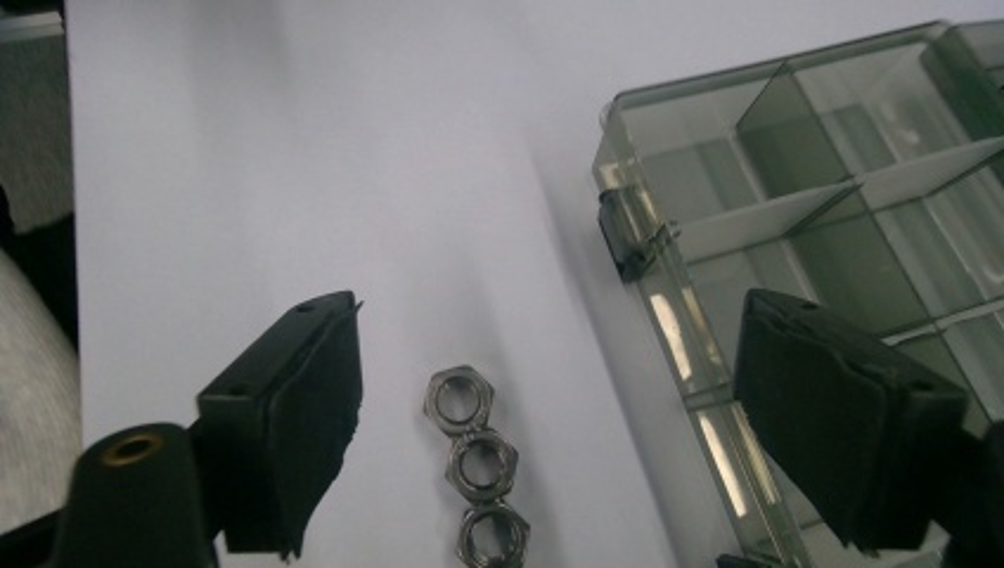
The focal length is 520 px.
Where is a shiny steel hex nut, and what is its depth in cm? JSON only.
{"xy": [462, 375], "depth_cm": 16.7}
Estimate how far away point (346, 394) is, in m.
0.09
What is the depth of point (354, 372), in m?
0.09
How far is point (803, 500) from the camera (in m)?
0.17
